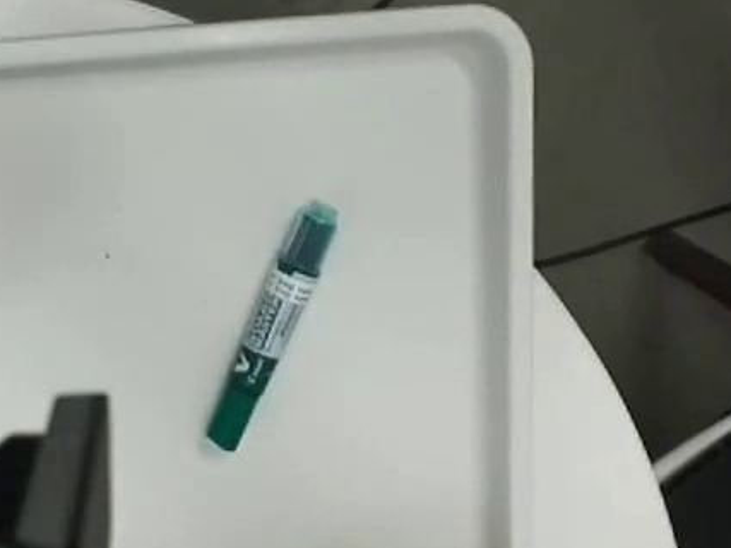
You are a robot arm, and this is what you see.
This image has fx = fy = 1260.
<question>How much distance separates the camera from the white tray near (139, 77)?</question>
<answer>roughly 607 mm</answer>
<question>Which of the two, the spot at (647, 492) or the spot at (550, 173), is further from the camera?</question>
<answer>the spot at (550, 173)</answer>
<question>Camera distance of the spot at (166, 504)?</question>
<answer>roughly 653 mm</answer>
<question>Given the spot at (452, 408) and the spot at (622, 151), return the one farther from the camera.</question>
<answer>the spot at (622, 151)</answer>
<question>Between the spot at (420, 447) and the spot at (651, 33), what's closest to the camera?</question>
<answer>the spot at (420, 447)</answer>
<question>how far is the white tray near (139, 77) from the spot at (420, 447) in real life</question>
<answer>roughly 243 mm</answer>
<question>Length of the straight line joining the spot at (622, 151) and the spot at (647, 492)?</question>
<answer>roughly 885 mm</answer>
